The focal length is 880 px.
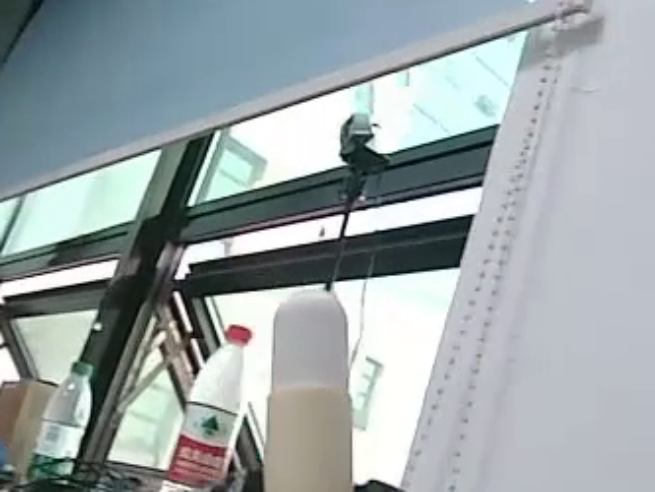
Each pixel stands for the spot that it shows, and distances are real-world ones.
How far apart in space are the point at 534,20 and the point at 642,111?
175 mm

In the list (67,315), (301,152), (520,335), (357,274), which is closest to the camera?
(520,335)

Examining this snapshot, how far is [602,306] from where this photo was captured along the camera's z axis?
620 millimetres

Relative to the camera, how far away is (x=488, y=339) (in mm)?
683

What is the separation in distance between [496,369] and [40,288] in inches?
49.85

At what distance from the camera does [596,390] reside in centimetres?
58.8

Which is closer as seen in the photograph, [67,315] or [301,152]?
[301,152]

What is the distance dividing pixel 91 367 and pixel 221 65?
18.83 inches

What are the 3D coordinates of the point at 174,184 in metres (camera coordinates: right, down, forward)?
(-0.252, -0.100, 1.486)

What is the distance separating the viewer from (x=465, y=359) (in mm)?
687

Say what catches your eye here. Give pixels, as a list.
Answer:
- cream pen (307, 384)

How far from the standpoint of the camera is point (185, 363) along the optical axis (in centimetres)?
125.4

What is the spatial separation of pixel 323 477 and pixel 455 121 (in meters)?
0.917

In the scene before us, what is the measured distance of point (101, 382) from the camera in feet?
4.378

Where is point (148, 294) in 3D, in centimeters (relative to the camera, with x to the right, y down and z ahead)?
(-27.5, 7.5, 137.7)

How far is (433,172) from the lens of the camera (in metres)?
1.002

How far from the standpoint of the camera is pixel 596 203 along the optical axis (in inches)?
26.49

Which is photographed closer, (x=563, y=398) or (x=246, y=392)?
(x=563, y=398)
